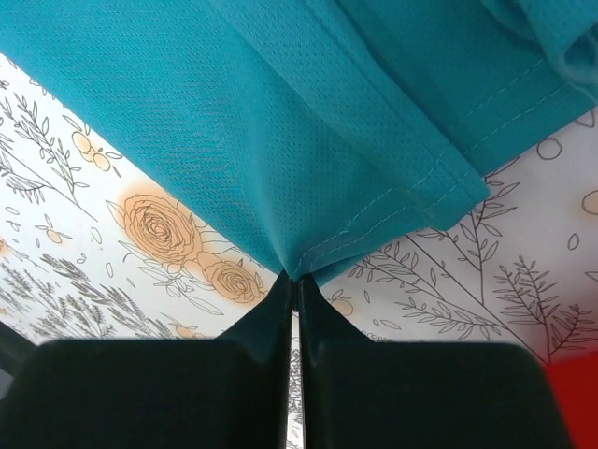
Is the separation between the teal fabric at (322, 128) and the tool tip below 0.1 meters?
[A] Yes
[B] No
A
